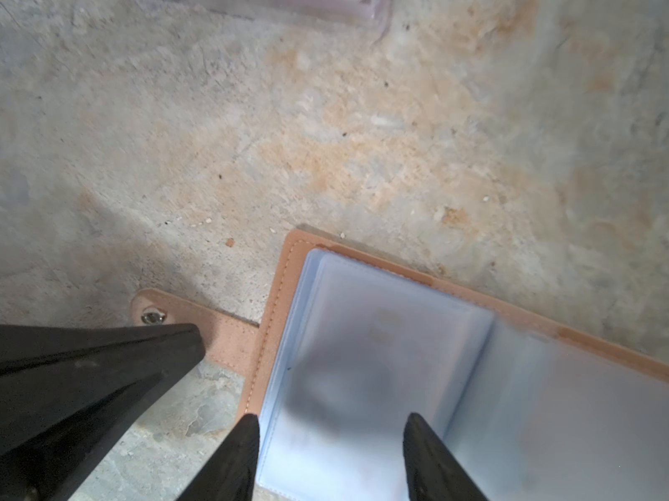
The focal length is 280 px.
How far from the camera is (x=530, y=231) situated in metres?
0.104

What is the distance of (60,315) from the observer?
0.131m

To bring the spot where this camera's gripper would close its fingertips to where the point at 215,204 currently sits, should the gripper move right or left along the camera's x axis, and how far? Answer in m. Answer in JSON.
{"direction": "left", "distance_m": 0.049}

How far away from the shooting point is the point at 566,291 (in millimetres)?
105

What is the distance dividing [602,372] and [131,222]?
0.648 ft

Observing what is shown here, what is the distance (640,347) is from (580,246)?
0.135 ft

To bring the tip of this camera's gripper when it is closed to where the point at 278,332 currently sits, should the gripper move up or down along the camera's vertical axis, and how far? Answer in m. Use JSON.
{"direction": "up", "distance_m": 0.023}

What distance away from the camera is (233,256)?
118 mm

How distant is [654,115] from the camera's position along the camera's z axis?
0.098m

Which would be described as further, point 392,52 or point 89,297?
point 89,297

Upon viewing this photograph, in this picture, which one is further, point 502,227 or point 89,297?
point 89,297

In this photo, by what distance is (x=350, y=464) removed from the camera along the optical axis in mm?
117

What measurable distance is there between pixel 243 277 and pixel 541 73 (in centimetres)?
13.0

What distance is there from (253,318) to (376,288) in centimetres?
5.4

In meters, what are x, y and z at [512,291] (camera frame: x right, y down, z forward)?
(0.067, 0.015, 0.107)

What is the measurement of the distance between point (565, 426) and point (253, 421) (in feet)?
0.389

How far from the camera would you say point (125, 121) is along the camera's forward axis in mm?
119

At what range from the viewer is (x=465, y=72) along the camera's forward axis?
10.3cm

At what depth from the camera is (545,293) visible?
106mm

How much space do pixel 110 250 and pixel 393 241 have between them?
0.125 meters

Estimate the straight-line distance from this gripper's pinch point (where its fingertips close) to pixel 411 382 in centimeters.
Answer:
3.9

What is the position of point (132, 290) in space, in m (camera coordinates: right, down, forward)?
(-0.092, 0.017, 0.125)

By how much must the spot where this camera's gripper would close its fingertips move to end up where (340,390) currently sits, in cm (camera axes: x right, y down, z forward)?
(0.4, 0.0, 2.3)

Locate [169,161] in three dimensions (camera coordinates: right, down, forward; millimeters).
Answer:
(-69, -34, 118)
